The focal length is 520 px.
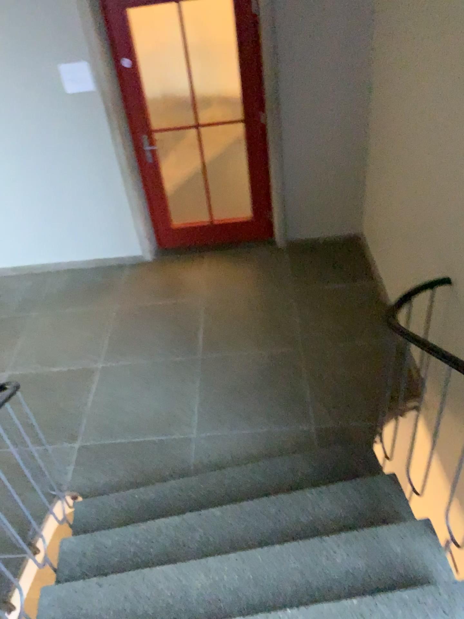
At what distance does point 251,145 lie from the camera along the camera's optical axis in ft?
13.8

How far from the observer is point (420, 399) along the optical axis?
294 cm

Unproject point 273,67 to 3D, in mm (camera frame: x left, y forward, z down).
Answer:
(-305, 3744, -1700)

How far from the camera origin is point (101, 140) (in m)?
4.07

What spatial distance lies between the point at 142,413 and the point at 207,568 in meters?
1.40

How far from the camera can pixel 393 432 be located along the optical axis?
11.5 feet

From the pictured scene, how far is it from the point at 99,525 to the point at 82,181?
2767 mm

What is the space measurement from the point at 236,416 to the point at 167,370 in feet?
2.19

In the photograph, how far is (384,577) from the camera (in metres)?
1.97

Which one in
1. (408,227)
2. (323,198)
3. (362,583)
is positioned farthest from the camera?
(323,198)

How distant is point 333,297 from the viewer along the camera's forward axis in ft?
13.2

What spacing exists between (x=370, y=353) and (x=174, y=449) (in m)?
1.46

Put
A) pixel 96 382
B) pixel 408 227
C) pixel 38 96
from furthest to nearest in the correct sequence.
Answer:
pixel 38 96
pixel 96 382
pixel 408 227

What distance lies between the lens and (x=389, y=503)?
2.32 metres

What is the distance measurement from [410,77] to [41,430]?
10.0 ft

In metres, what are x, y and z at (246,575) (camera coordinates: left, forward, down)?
(-0.06, 2.01, 1.06)

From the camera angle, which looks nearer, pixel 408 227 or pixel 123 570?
pixel 123 570

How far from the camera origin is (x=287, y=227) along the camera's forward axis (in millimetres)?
4496

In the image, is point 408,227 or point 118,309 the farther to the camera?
point 118,309

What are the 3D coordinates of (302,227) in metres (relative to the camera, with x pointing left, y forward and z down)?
(-0.62, 4.51, -0.66)

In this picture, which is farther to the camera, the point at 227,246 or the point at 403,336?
the point at 227,246

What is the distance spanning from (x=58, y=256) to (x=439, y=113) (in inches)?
136

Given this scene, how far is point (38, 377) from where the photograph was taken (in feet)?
12.1
